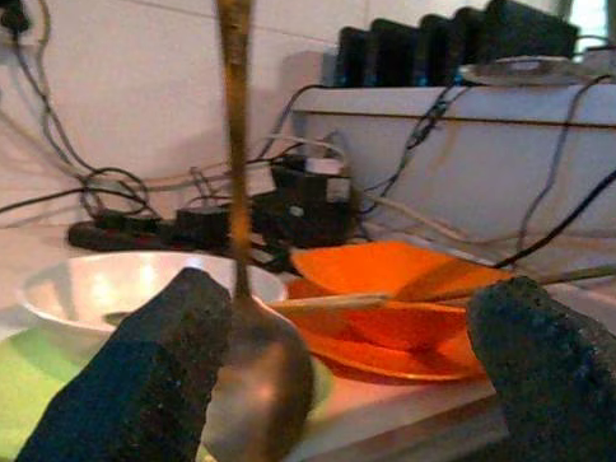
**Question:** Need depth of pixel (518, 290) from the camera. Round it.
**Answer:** ~9 centimeters

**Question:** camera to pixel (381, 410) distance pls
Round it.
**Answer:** ~32 centimeters

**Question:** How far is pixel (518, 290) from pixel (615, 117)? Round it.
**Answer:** ~43 centimeters

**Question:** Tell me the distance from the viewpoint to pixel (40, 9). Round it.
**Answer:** ~66 centimeters

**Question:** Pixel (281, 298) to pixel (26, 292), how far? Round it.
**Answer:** ~15 centimeters

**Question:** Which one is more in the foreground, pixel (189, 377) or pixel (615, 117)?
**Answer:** pixel (189, 377)

